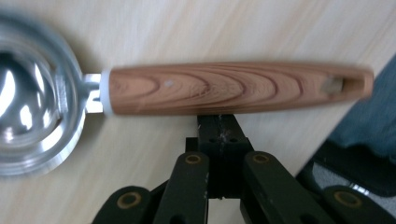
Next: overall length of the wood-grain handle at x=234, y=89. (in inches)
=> About 6.9 in
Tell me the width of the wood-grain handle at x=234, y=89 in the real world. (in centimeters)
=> About 3.1 cm
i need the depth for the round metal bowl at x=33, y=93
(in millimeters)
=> About 116 mm
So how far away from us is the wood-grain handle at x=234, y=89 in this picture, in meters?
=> About 0.118 m
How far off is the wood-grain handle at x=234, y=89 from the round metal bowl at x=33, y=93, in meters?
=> About 0.116 m
